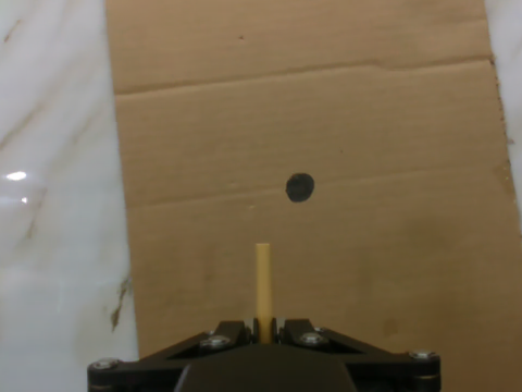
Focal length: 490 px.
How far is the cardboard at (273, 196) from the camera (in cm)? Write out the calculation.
Physical size: about 29.0 cm
Endpoints: (125, 196), (513, 196)
Size in pixels = 513 - 125 = 388 px
Depth = focal length * physical size / size in pixels = 490 * 29.0 / 388 = 36.6 cm
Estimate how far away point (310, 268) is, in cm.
36.4
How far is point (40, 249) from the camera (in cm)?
37.8
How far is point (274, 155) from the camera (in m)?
0.371
